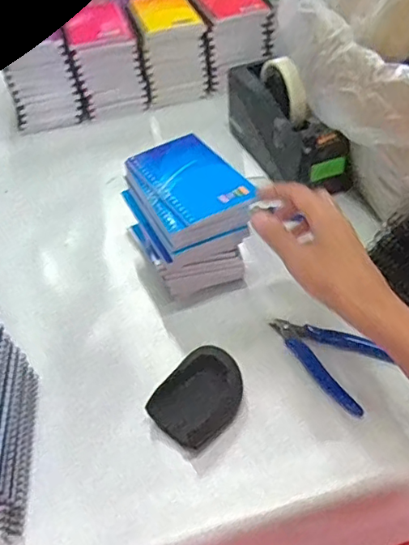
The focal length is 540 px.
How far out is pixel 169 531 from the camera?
1.335 ft

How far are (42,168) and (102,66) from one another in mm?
161

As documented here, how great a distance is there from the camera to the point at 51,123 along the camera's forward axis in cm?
78.8

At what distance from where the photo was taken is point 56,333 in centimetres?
54.0

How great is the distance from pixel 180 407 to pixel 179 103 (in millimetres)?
507

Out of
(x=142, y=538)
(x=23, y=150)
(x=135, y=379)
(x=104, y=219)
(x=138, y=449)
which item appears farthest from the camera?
(x=23, y=150)

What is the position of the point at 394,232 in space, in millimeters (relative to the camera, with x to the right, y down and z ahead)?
(185, -38, 531)

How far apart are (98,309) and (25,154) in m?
0.31

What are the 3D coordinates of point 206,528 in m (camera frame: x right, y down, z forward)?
(0.001, 0.197, 0.407)

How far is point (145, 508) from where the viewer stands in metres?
0.42

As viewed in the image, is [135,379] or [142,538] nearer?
[142,538]

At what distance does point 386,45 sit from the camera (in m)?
0.67

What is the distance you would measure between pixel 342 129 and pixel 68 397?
1.269 feet

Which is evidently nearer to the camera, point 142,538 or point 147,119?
point 142,538

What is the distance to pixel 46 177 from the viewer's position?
0.72 metres

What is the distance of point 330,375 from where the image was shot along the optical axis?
481mm

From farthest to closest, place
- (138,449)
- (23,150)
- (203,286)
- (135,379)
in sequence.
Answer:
(23,150), (203,286), (135,379), (138,449)

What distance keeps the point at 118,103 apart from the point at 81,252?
284 mm

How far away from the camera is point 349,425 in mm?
451

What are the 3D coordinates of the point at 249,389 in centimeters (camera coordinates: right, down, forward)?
(4.0, 10.5, 48.1)

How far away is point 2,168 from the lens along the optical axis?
28.76 inches

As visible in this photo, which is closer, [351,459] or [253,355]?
[351,459]

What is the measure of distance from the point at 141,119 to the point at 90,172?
0.13 metres
